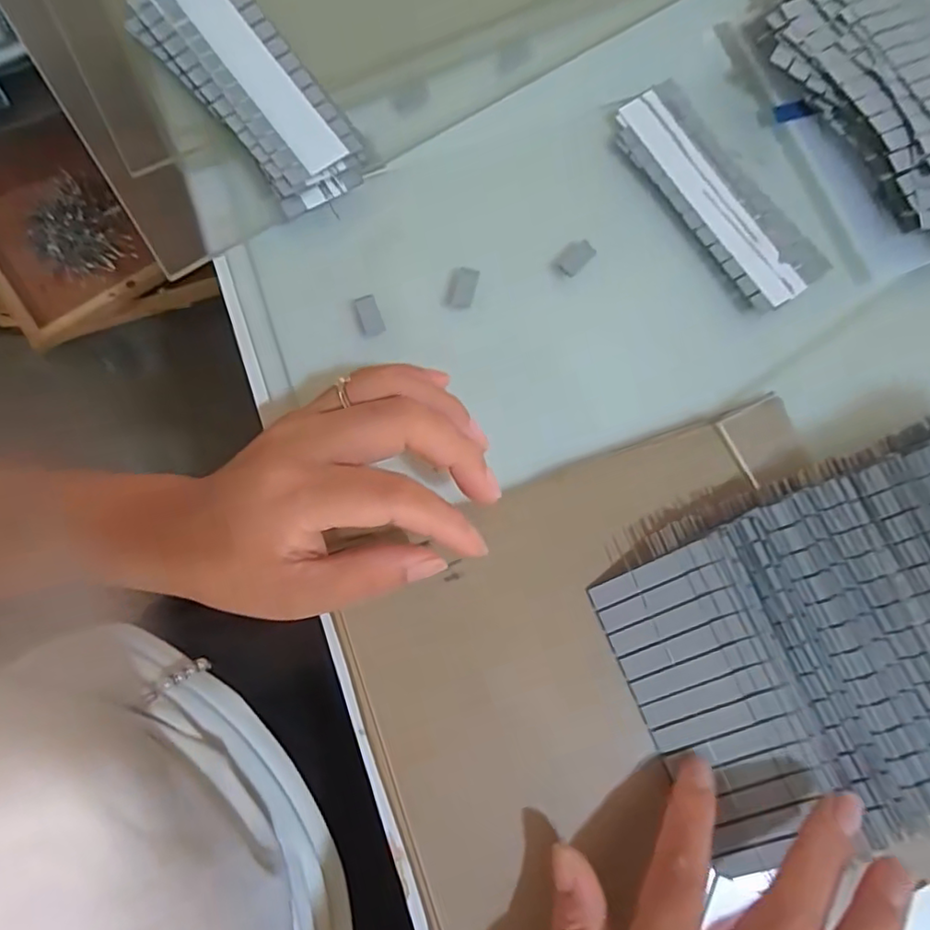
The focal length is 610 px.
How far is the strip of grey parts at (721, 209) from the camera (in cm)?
30.2
